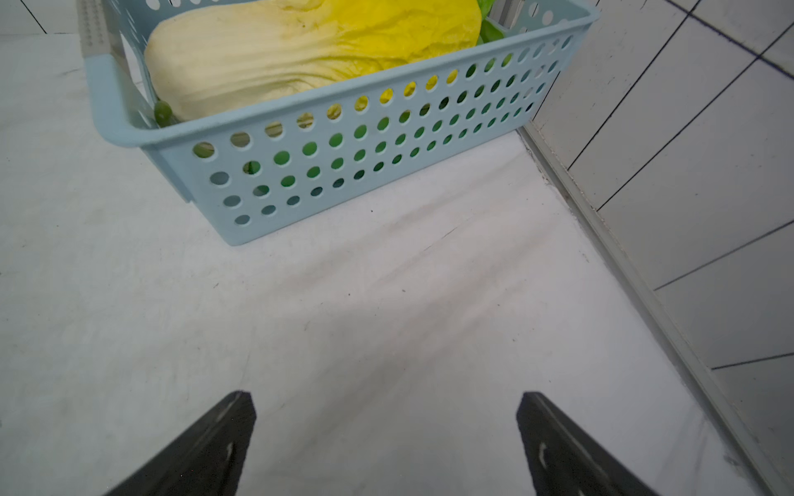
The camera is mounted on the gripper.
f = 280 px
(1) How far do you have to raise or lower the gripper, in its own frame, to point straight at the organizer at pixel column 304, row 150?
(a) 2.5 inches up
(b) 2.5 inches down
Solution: (a)
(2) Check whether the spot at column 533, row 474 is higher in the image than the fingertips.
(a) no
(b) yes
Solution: (a)
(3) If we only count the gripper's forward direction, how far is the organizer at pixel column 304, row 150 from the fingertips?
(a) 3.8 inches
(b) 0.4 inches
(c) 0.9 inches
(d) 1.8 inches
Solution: (a)
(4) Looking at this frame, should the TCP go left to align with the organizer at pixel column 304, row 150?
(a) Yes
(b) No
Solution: (a)
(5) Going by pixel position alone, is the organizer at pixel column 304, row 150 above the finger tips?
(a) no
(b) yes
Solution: (b)
